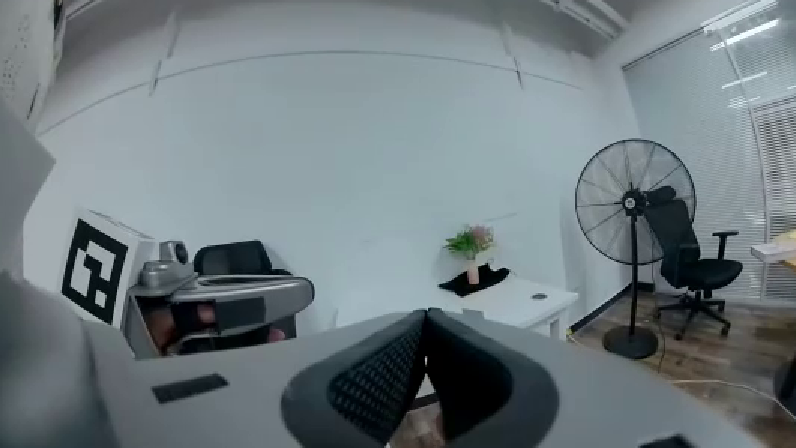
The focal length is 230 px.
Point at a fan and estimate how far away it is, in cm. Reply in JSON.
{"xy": [616, 184], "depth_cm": 120.9}
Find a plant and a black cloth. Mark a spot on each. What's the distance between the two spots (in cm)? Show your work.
Plant: pixel (472, 241), depth ≈ 112.4 cm
Black cloth: pixel (488, 278), depth ≈ 113.0 cm
Difference in the image plane ≈ 22.5 cm
Depth difference = 113.0 − 112.4 = 0.6 cm
Distance = √(difference in the image plane² + depth difference²) = √(22.5² + 0.6²) = 22.5 cm
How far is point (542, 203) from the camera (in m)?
1.50
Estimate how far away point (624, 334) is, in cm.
123.1
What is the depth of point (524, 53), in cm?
164.0
